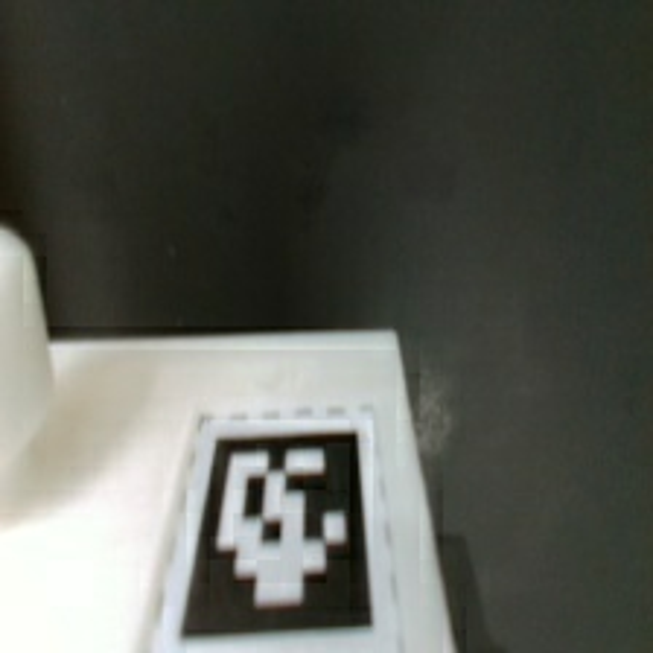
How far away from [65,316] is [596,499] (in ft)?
0.540

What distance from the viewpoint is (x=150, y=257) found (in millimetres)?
127

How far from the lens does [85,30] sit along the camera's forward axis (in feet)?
0.370

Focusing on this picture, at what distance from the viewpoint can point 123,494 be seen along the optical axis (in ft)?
0.234

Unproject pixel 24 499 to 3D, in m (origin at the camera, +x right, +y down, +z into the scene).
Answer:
(-0.047, 0.015, 0.071)

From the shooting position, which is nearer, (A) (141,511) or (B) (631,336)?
(A) (141,511)

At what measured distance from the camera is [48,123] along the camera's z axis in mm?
118

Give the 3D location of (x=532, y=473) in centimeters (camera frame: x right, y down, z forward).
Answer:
(6.3, 2.7, 14.5)

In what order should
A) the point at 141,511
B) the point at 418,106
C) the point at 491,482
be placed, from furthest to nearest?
the point at 491,482 → the point at 418,106 → the point at 141,511

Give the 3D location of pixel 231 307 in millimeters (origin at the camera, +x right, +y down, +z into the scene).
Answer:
(-28, -2, 131)

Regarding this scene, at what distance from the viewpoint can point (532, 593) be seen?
15.7cm

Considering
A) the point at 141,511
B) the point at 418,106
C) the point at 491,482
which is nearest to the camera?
the point at 141,511

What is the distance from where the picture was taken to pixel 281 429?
0.259 ft

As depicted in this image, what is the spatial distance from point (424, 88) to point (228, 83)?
49 millimetres

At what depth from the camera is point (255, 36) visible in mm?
113

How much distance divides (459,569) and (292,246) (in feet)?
0.275

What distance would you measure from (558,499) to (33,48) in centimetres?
16.6

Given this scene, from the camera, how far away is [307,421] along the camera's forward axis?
0.264 ft

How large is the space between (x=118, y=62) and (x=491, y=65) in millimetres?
93

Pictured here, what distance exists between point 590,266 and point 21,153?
0.153 meters

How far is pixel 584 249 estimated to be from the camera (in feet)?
0.417

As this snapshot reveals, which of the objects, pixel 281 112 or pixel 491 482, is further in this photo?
pixel 491 482
